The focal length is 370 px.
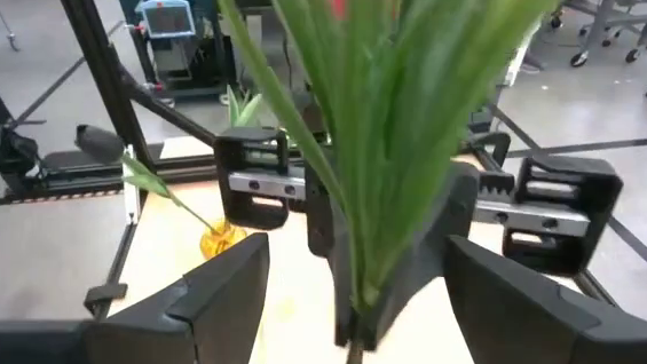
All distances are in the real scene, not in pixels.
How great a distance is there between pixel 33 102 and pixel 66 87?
0.363m

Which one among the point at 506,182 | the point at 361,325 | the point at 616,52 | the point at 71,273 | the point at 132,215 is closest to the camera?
the point at 361,325

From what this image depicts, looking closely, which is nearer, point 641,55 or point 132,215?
point 132,215

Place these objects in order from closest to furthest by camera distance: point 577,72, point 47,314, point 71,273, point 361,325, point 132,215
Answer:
1. point 361,325
2. point 132,215
3. point 47,314
4. point 71,273
5. point 577,72

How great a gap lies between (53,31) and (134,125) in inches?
185.65

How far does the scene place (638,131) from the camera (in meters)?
2.442

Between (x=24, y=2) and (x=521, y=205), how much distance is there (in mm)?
6604

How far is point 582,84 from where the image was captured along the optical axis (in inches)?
117.51

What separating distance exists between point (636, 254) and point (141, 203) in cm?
206.7

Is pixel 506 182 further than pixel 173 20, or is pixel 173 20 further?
pixel 173 20

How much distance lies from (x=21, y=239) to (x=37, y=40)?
128.13 inches

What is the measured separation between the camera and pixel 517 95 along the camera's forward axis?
286.0 cm

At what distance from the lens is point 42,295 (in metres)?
1.569

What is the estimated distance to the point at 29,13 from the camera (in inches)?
180.25

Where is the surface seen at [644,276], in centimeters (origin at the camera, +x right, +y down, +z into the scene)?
(140.3, 41.3, 159.8)

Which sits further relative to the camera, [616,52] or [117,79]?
[616,52]

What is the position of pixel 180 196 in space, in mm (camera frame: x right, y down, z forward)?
(-294, 29, 758)

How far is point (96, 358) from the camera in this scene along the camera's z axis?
3.6cm

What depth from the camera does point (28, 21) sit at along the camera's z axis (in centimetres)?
440.0

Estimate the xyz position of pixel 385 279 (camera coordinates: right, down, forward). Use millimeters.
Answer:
(19, 31, 116)

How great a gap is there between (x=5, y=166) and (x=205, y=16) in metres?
2.167

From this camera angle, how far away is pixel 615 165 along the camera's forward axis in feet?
7.166

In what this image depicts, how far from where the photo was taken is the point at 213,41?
2771 millimetres
